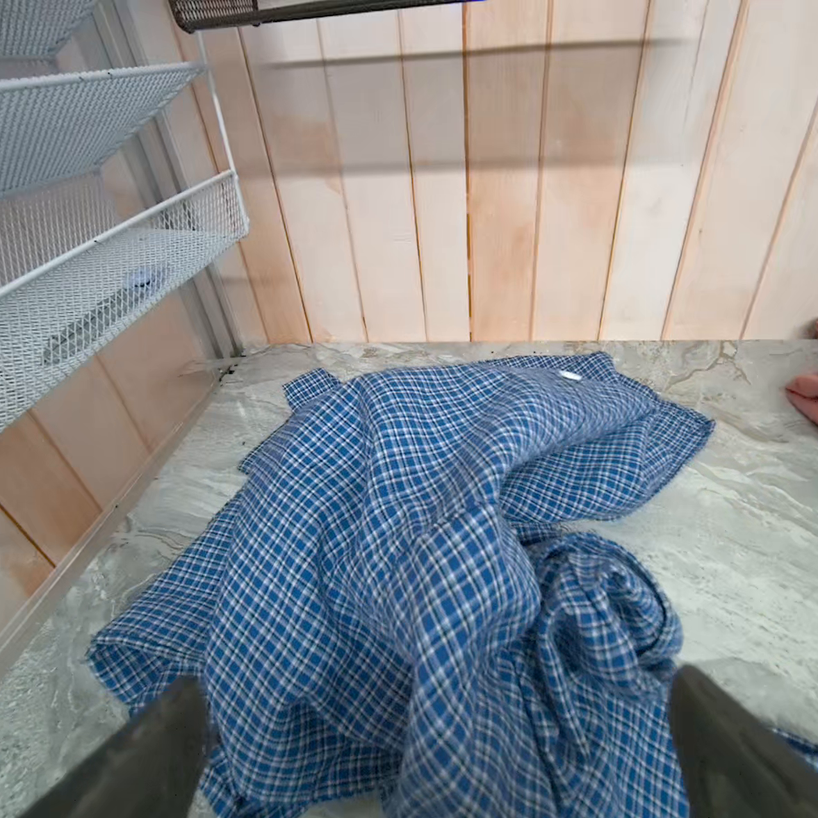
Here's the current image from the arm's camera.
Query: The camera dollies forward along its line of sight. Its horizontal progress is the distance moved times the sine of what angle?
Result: Roughly 54°.
